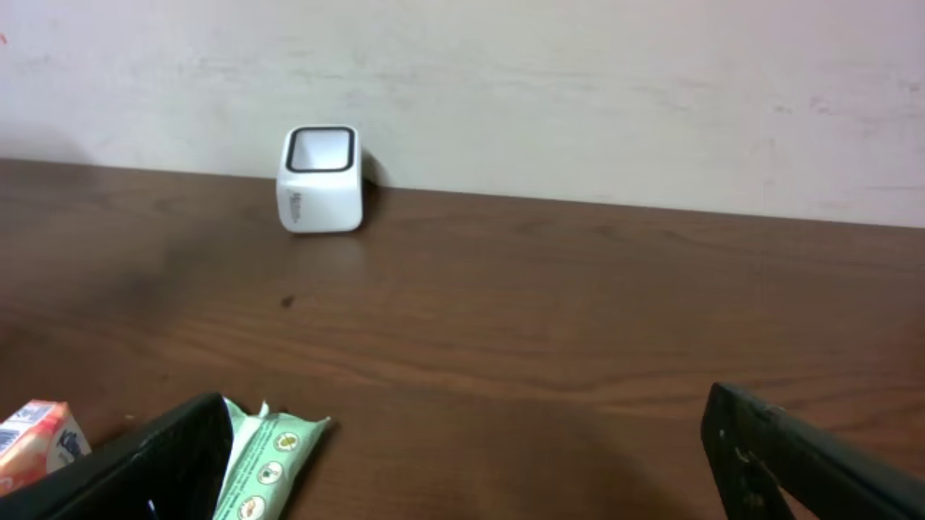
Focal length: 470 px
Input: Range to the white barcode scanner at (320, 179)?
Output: 0.486 metres
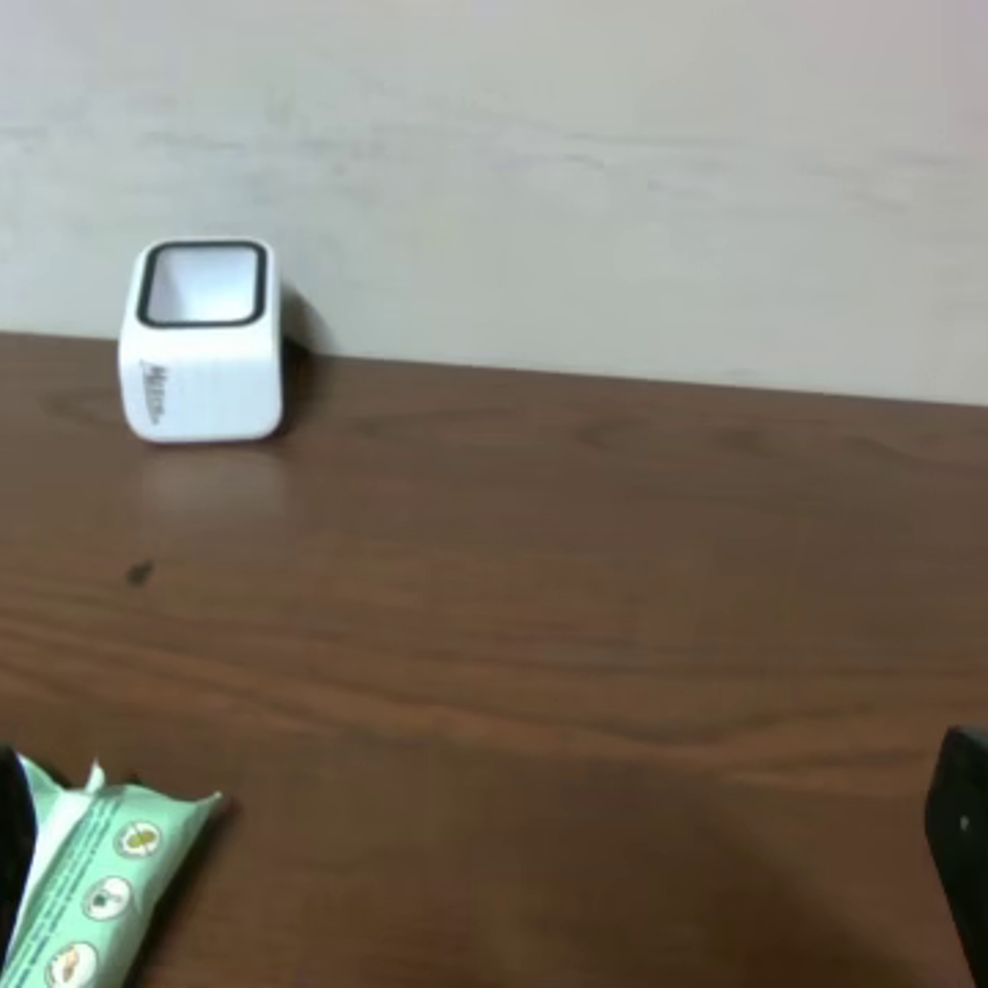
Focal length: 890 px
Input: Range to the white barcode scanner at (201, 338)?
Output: 0.487 metres
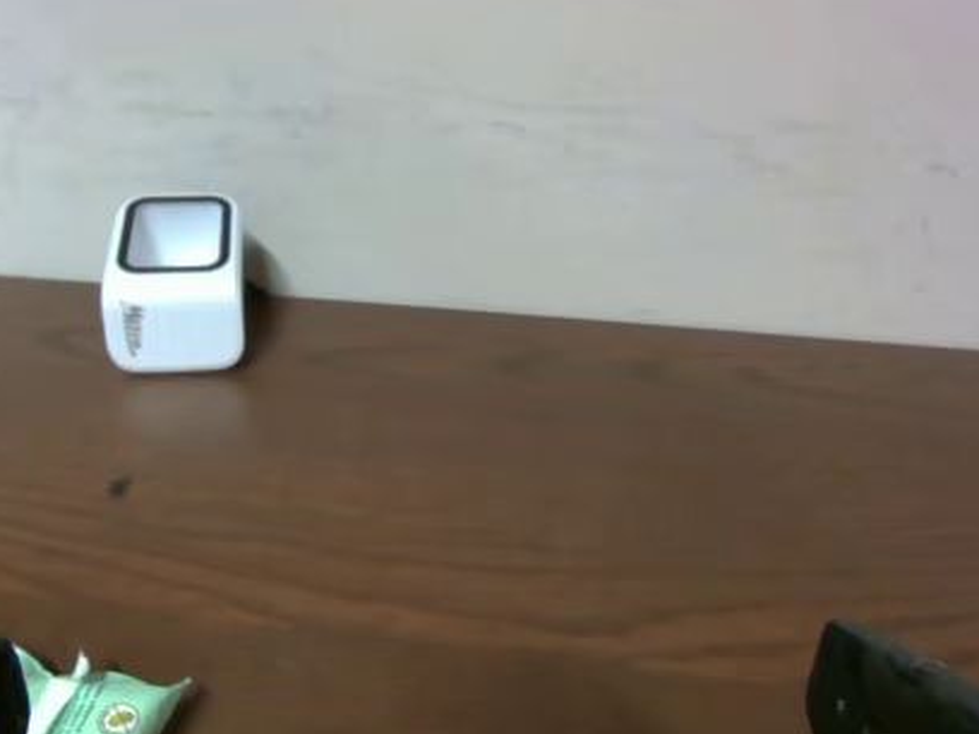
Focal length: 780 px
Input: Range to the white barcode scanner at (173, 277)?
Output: 0.490 metres
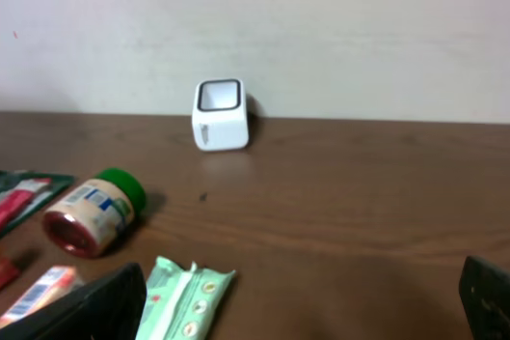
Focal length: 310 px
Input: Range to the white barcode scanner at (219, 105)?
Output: 0.524 metres
